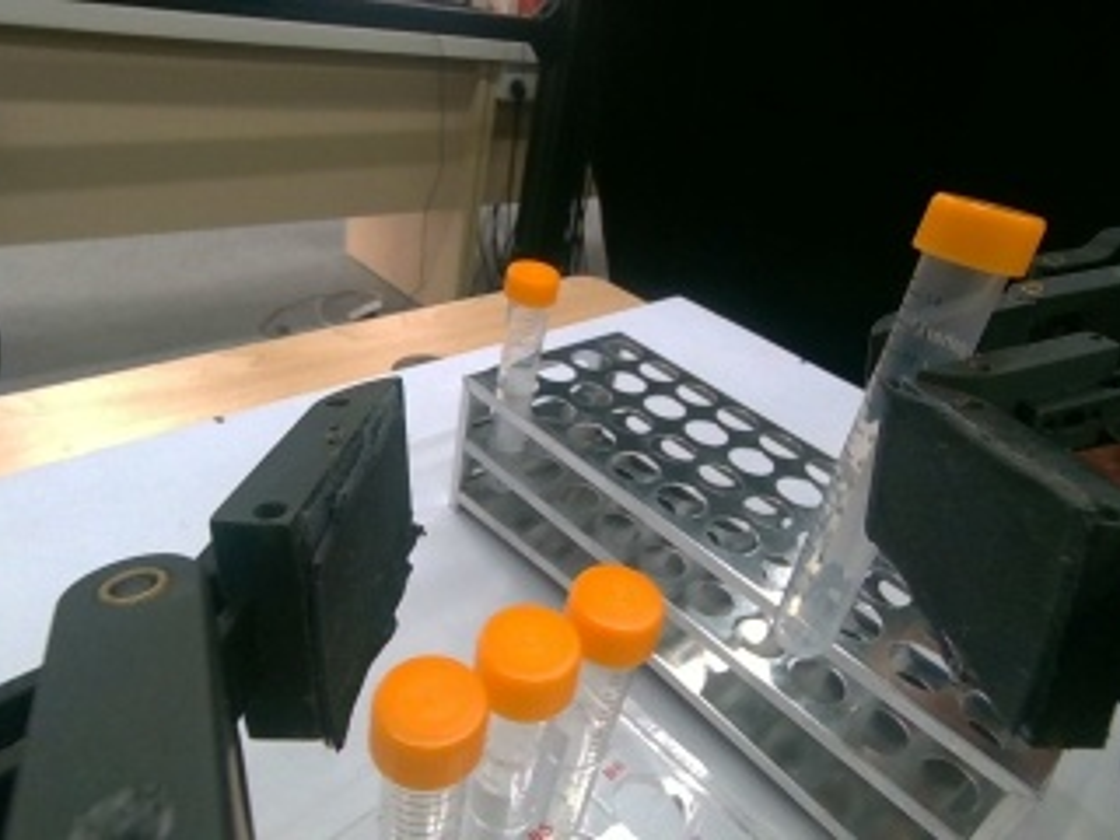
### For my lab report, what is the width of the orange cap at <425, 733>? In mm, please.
About 20 mm.

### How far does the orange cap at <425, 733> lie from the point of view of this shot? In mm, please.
About 127 mm.

